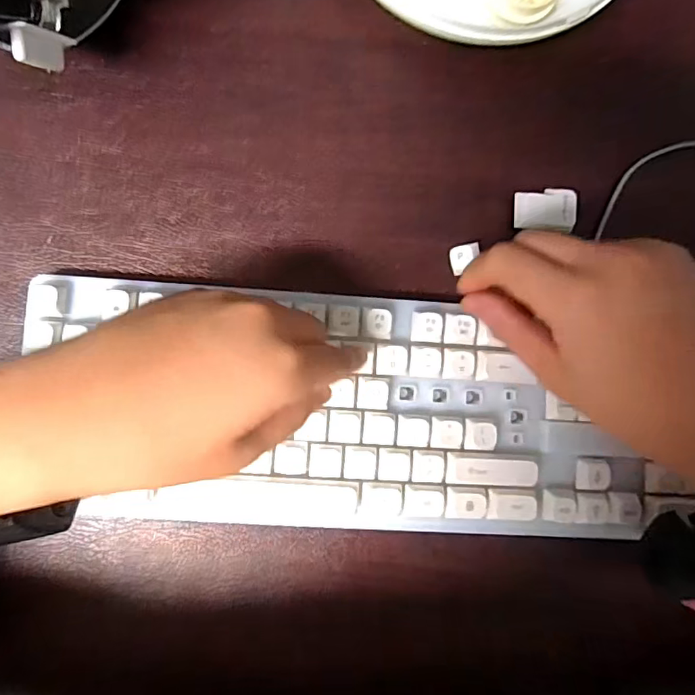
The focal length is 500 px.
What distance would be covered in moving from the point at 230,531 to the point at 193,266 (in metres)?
0.154

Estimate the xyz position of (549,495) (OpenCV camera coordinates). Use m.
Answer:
(0.109, 0.080, 0.293)

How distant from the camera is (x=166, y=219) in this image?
11.04 inches

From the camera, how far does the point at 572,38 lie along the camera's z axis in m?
0.327

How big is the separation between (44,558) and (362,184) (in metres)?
0.281

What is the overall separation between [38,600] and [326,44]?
368 millimetres

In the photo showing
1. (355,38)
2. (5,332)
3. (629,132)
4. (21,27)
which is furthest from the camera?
(629,132)

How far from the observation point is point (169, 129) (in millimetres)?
281

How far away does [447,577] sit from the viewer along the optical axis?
30.9 cm

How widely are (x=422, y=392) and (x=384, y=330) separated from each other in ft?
0.136

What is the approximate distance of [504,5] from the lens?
296 millimetres

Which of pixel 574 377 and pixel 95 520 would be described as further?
pixel 95 520

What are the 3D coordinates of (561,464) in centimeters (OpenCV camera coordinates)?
(11.8, 6.4, 29.6)

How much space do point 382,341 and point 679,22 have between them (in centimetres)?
30.3

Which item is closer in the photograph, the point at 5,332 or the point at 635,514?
the point at 5,332

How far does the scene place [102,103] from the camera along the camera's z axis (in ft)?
0.900

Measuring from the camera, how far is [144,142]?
0.917 feet

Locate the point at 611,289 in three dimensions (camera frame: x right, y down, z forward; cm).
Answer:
(9.6, -2.2, 18.9)

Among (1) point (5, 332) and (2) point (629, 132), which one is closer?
(1) point (5, 332)

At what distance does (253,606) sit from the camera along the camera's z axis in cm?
29.3

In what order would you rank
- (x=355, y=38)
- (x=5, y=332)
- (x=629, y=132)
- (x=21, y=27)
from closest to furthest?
(x=21, y=27) → (x=5, y=332) → (x=355, y=38) → (x=629, y=132)

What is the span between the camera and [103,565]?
0.278m
